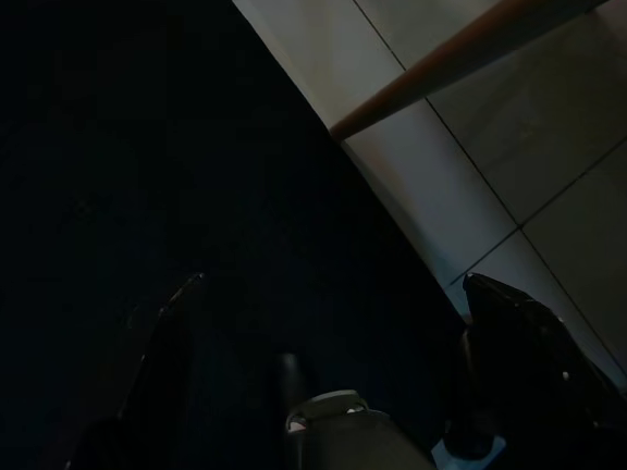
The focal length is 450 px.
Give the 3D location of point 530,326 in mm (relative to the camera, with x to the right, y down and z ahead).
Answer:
(40, 17, 83)

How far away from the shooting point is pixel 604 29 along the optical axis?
922 mm

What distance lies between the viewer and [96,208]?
59.9 centimetres

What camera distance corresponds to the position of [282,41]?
2.309 ft

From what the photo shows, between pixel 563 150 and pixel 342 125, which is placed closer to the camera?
pixel 342 125

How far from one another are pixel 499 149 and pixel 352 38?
32.3cm

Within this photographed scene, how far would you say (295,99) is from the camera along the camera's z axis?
2.367 ft

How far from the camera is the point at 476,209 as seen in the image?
77.6 cm

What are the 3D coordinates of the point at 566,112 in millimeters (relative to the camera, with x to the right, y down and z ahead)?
(487, -236, 859)

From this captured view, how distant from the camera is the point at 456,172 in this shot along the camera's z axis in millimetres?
778

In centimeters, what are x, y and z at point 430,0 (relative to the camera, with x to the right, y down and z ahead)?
(21.0, -42.2, 80.3)

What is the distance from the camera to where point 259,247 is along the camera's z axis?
649 millimetres

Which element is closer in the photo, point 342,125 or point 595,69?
point 342,125

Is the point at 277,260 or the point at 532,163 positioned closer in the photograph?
the point at 277,260

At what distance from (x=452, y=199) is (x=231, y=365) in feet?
1.494

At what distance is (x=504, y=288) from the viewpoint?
0.328 ft

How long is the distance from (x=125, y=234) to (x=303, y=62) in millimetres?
377

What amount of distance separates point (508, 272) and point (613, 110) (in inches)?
17.03

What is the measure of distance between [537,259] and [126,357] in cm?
81.4

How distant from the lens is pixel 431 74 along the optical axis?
41.2 centimetres

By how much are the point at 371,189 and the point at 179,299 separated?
2.096 feet
